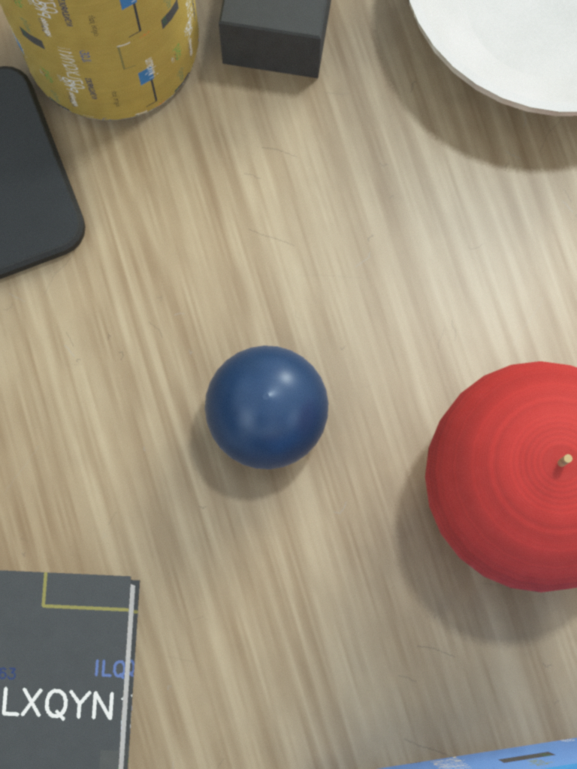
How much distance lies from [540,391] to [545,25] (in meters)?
0.16

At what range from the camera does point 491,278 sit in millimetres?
518

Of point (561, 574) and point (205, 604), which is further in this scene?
point (205, 604)

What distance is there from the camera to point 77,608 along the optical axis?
1.525ft

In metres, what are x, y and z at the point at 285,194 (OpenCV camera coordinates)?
(-0.001, -0.071, 0.523)

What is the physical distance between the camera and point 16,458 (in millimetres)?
505

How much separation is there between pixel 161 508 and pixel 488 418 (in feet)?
0.42

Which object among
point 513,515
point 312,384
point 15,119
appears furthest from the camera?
point 15,119

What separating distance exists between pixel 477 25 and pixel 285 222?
4.15 inches

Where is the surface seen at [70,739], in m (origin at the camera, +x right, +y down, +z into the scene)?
(-0.071, 0.115, 0.457)

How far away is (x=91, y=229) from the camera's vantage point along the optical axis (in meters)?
0.52

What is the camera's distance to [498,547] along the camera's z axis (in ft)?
1.45

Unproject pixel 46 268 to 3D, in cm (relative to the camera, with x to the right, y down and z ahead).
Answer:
(-8.9, -4.3, 51.8)

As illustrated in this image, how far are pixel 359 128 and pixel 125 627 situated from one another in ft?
0.67

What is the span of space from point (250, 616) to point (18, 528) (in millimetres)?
88

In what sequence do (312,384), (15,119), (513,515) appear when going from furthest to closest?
(15,119) > (312,384) > (513,515)

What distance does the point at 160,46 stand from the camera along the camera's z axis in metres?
0.48

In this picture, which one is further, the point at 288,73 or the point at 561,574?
the point at 288,73

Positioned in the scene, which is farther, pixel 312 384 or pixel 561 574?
pixel 312 384

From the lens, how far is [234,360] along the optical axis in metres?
0.48

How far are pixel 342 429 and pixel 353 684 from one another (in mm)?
90

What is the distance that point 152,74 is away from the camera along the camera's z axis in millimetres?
496

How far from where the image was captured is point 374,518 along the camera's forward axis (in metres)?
0.50
